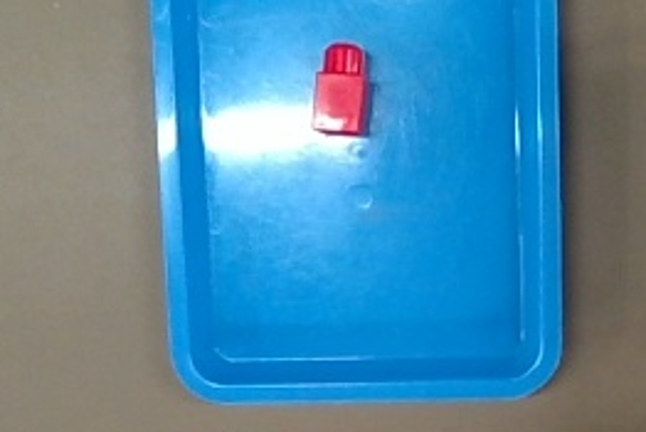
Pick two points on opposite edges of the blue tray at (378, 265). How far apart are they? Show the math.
True size: about 26.4 cm
Edge pixels: (158, 145), (558, 139)
Size in pixels = sqrt((558 - 158)^2 + (145 - 139)^2) = 400 px
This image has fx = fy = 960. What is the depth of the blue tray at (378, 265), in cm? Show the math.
Depth = focal length * true size / size in pixels = 960 * 26.4 / 400 = 63.4 cm
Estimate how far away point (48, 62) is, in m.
0.656
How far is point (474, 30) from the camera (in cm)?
63.7
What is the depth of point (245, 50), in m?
0.647
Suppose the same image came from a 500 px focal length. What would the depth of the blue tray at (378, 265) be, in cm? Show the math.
Depth = focal length * true size / size in pixels = 500 * 26.4 / 400 = 33.0 cm
